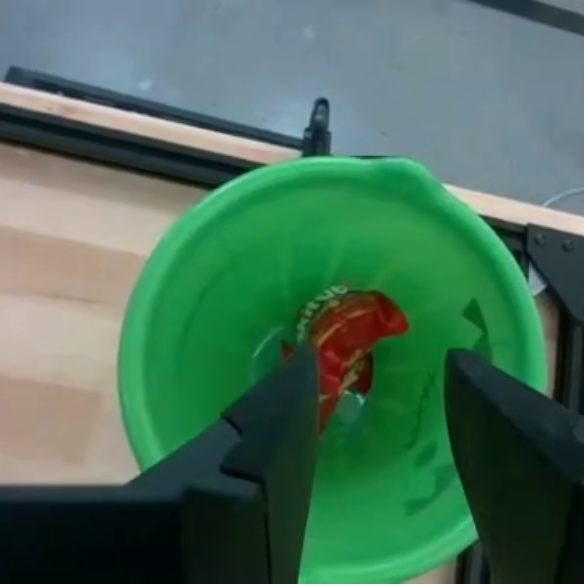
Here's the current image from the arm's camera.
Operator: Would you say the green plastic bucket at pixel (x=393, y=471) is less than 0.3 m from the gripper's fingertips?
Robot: yes
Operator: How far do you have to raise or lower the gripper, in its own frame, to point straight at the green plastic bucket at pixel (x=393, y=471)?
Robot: down: 0.128 m
